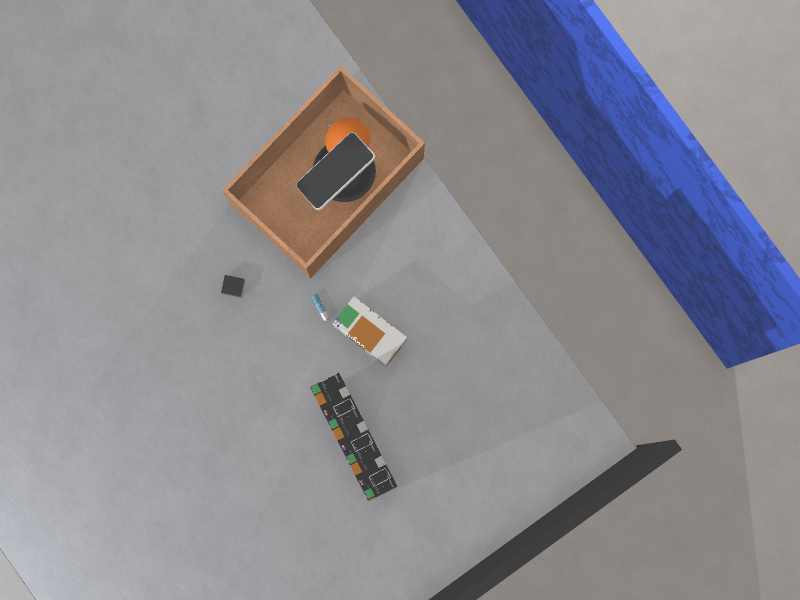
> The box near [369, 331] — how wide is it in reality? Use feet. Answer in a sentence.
Measured across, the box near [369, 331] comes to 0.2 feet.
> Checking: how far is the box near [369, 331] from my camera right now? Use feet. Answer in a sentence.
In camera coordinates, the box near [369, 331] has a depth of 11.5 feet.
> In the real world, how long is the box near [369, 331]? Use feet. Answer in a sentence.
Based on the photo, the length of the box near [369, 331] is estimated at 0.4 feet.
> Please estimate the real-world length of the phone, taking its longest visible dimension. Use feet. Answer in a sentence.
Judging from the image, the phone is about 0.5 feet long.
